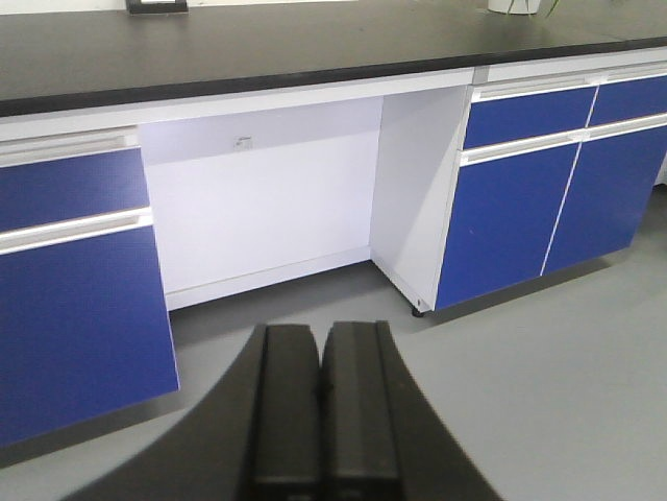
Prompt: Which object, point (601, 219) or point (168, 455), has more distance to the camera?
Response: Point (601, 219), it's more distant.

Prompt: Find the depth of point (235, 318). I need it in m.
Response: Approximately 1.49 m.

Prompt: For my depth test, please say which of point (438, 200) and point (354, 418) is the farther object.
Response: I'd go with point (438, 200).

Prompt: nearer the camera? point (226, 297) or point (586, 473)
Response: Point (586, 473) is closest.

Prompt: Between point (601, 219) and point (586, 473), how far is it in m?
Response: Estimated: 0.77 m.

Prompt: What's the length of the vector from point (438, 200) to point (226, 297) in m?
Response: roughly 0.71 m

